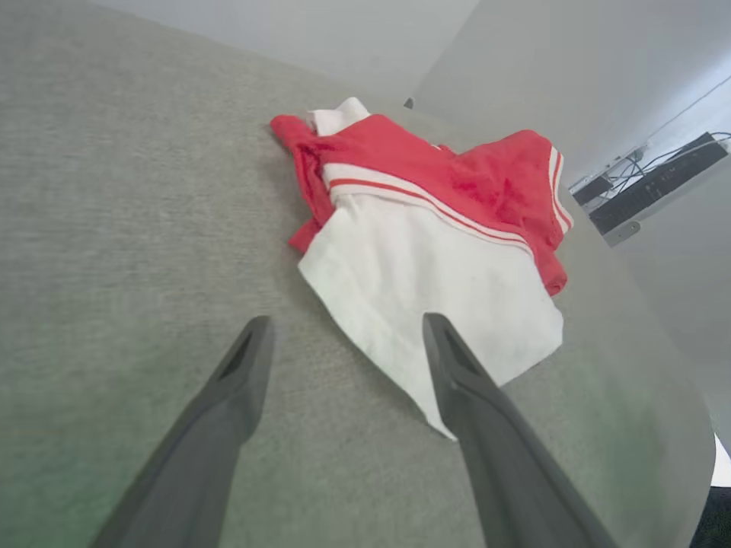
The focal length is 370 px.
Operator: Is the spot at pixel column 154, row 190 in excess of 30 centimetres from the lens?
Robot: nope
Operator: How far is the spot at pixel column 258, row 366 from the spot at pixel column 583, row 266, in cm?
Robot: about 48.9 centimetres
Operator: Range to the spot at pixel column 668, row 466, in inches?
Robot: about 12.8 inches
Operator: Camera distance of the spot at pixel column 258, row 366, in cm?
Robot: about 8.8 centimetres
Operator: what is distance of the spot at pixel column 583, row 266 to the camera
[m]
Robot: about 0.475 metres
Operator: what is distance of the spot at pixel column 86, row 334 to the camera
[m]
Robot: about 0.127 metres
